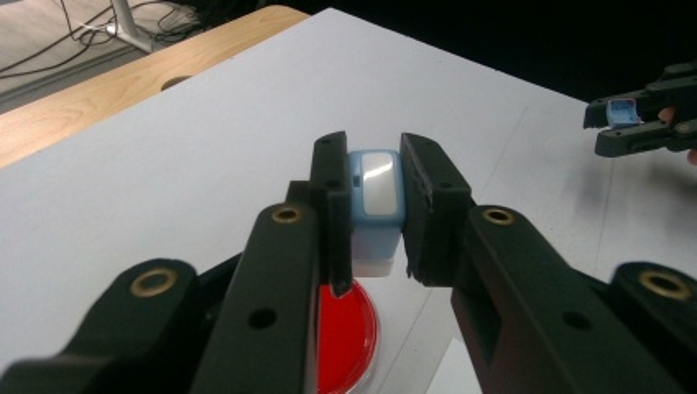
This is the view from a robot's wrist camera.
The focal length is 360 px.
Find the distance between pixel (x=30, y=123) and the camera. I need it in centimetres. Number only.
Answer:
31
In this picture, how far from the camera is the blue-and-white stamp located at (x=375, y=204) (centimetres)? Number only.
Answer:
10
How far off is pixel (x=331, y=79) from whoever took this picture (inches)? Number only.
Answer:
15
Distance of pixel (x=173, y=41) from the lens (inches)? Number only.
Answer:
61
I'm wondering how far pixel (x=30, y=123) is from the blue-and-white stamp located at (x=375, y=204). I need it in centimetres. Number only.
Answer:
36
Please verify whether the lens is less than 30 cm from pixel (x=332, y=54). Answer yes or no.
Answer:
No.
